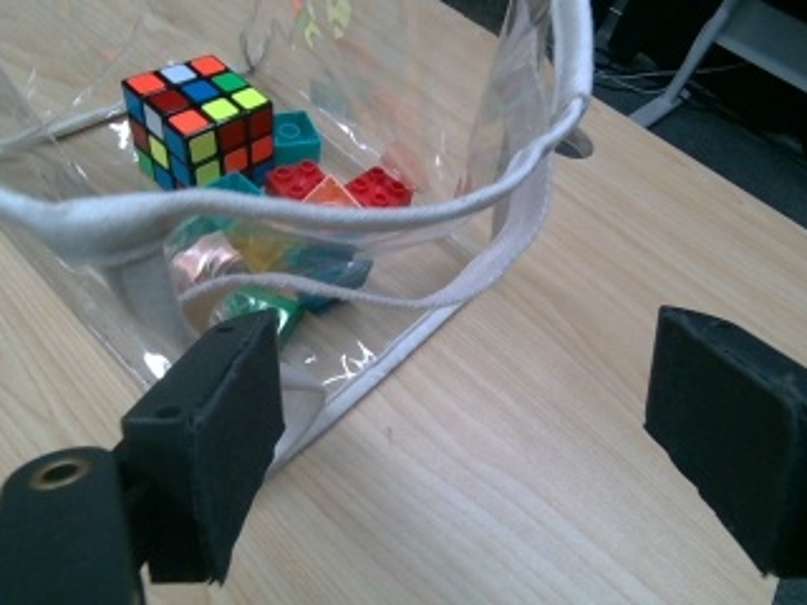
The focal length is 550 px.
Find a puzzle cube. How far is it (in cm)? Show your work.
Position in the image: (200, 117)
Endpoints: (131, 132), (271, 112)
Size in pixels = sqrt((271 - 131)^2 + (132 - 112)^2) = 141 px
Physical size ≈ 7.8 cm
Depth = focal length * physical size / size in pixels = 550 * 7.8 / 141 = 30.4 cm
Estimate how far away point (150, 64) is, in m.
0.388
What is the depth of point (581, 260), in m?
0.363
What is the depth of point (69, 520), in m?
0.054
